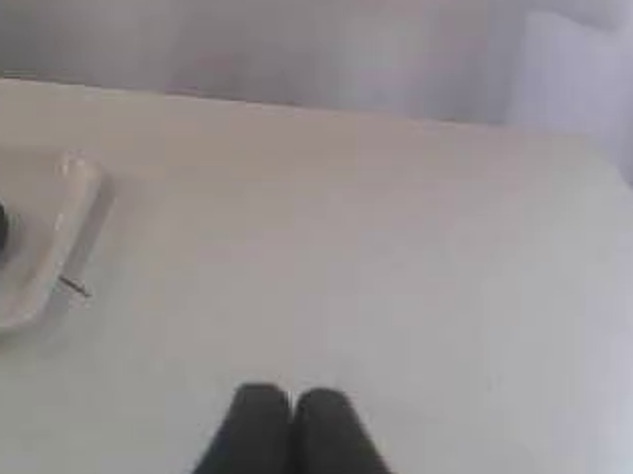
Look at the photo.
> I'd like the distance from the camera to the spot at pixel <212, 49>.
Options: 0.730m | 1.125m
0.730m
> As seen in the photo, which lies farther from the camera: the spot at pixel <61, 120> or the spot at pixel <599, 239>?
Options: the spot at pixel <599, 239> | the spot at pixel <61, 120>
the spot at pixel <61, 120>
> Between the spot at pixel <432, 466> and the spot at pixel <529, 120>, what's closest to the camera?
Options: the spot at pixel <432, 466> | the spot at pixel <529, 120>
the spot at pixel <432, 466>
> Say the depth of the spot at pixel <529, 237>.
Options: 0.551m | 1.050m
0.551m
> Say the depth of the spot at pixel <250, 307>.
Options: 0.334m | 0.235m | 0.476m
0.476m
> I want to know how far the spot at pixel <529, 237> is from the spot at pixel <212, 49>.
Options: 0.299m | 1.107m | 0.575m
0.299m
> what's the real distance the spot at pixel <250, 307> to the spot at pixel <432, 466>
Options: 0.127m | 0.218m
0.127m
